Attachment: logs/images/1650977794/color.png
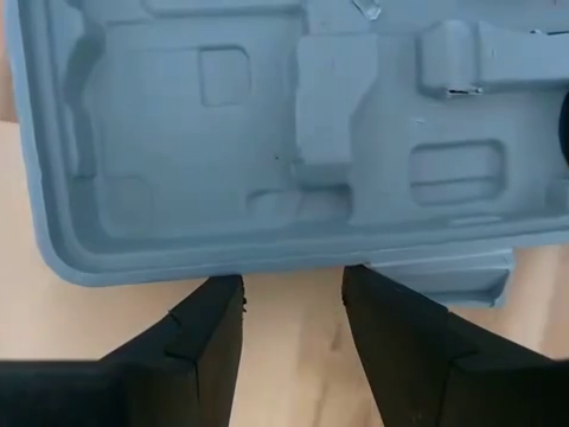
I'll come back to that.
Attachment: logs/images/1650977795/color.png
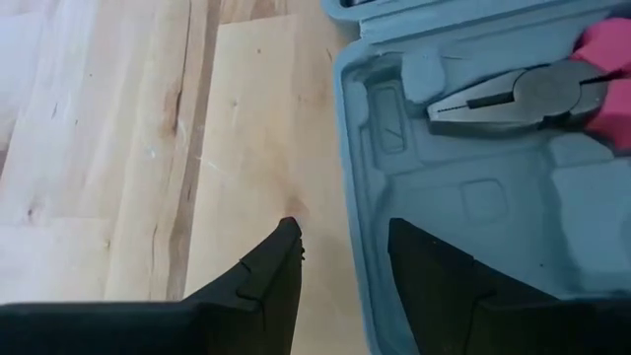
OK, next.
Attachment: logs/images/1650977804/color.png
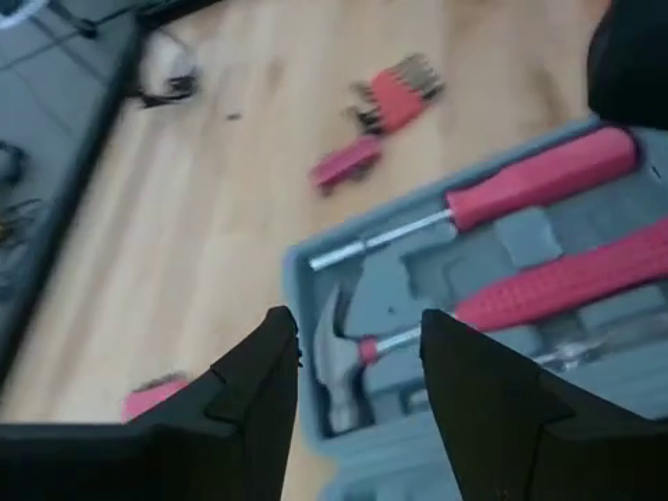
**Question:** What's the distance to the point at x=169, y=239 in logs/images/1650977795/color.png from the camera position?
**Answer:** The point at x=169, y=239 in logs/images/1650977795/color.png sits about 6.0 inches away.

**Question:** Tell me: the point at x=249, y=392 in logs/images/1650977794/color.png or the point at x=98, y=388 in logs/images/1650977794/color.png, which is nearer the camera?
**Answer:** The point at x=98, y=388 in logs/images/1650977794/color.png is nearer.

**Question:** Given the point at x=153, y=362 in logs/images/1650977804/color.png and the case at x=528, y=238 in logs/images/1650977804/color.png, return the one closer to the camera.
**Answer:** The case at x=528, y=238 in logs/images/1650977804/color.png is in front.

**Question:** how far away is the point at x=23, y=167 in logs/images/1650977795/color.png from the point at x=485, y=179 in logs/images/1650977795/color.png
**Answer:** About 9.6 inches.

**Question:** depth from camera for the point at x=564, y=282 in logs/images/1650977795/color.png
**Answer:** 4.2 inches from the camera.

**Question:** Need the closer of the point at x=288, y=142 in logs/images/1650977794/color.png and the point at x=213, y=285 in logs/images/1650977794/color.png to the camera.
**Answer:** The point at x=213, y=285 in logs/images/1650977794/color.png, it seems.

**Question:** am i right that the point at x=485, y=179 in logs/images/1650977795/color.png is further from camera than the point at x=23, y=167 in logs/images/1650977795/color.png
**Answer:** Nope

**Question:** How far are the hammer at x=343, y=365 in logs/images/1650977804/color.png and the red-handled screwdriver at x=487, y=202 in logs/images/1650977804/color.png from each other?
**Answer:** Around 4.3 inches, point to point.

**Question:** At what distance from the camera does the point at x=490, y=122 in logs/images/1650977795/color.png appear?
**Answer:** Estimated at 4.4 inches.

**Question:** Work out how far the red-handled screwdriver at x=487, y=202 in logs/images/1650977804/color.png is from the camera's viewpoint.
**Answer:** Estimated at 8.9 inches.

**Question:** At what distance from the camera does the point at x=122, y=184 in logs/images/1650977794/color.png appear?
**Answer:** It's about 4.3 inches away.

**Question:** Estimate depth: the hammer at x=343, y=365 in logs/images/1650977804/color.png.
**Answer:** Its depth is about 8.9 inches.

